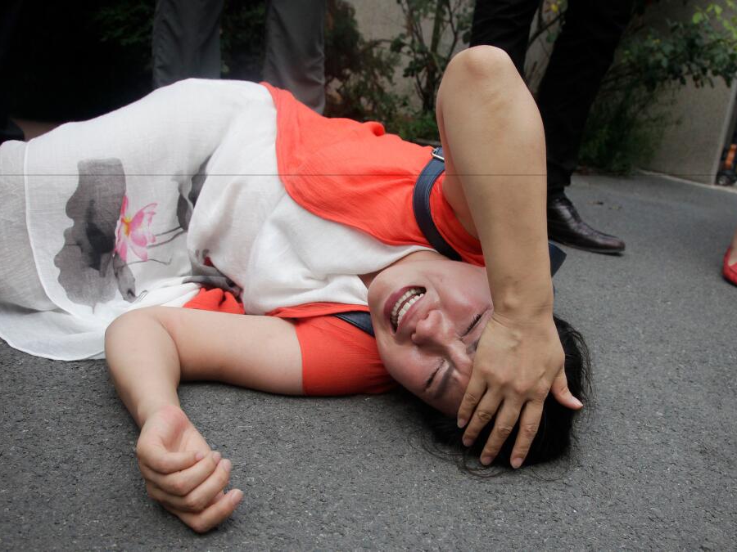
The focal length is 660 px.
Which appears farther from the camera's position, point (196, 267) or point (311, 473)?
point (196, 267)

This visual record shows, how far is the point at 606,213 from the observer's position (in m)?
2.92

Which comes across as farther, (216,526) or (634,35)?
(634,35)

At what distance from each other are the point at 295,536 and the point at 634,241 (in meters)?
2.08

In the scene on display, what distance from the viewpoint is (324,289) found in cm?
120

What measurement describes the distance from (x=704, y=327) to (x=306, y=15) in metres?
1.65

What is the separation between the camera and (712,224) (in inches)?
117

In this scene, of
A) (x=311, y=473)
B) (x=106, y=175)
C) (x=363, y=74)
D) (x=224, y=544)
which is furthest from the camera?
(x=363, y=74)

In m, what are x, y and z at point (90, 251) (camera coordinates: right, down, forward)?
(-0.55, -0.05, 1.31)

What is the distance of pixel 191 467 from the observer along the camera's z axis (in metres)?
0.77

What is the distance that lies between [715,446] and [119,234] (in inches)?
46.6

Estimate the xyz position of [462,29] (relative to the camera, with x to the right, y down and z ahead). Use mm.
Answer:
(519, -1364, 3663)

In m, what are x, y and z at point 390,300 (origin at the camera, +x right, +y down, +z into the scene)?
(0.03, 0.04, 1.06)

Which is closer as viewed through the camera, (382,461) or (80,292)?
(382,461)

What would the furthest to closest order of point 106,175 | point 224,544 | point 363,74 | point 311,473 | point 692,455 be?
point 363,74 > point 106,175 > point 692,455 > point 311,473 > point 224,544

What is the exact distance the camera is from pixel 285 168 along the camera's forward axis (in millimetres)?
1345

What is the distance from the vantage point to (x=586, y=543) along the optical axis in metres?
0.86

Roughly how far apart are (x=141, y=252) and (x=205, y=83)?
16.8 inches

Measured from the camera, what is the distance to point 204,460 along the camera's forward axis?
0.78 m

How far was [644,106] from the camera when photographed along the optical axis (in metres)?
4.19

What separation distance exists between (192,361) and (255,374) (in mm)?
104

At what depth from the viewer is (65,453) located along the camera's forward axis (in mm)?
882

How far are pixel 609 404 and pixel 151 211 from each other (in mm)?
995
